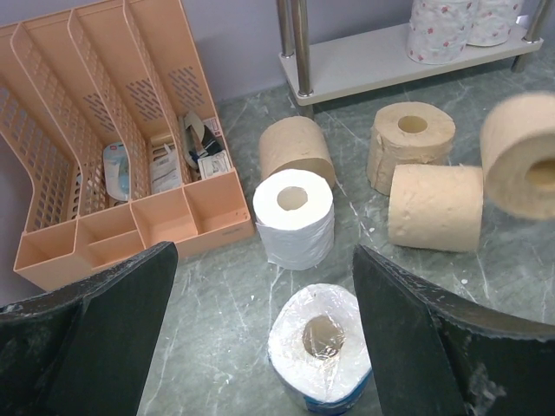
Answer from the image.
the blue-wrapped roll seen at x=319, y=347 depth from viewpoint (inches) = 13
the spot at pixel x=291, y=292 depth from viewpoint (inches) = 19
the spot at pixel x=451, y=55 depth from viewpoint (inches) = 25
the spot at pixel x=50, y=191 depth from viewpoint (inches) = 24
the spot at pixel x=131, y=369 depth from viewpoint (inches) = 4
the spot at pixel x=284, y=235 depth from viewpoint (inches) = 17
